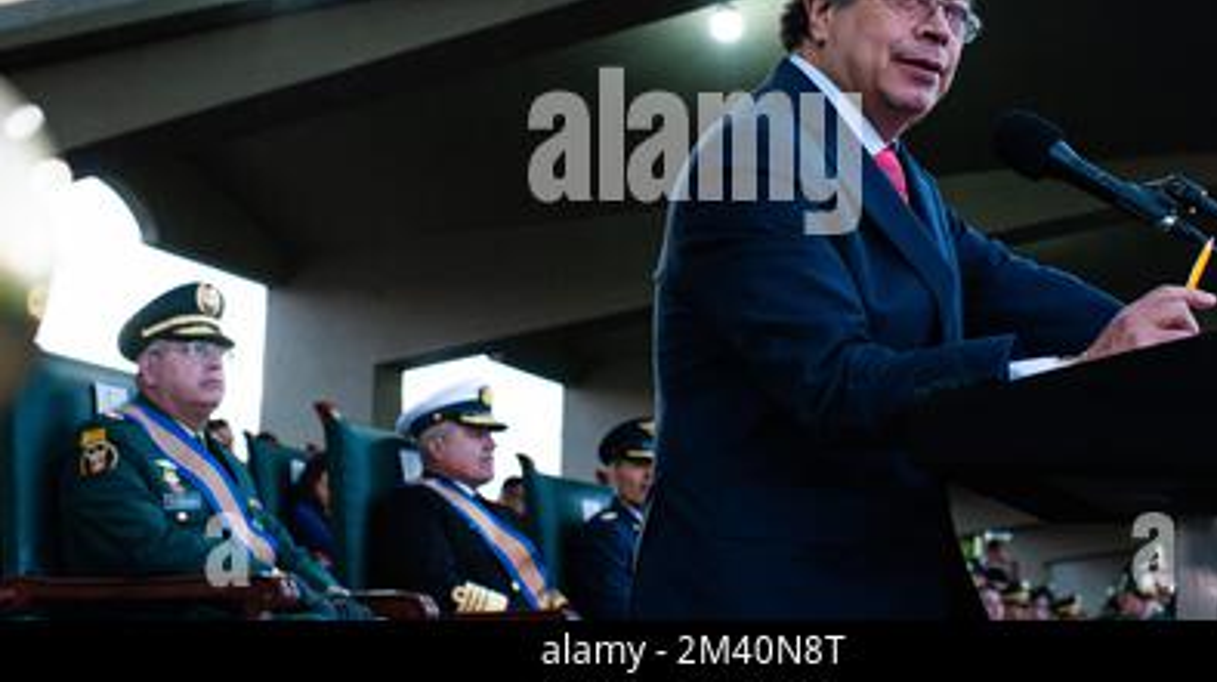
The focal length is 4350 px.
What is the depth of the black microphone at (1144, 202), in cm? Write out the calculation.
Edges: (1001, 119), (1203, 243)
True size across the view ≈ 18.3 cm
Size in the image = √((1203 - 1001)² + (243 - 119)²) = 237 px
Distance = focal length · true size / size in the image = 4350 · 18.3 / 237 = 335.9 cm
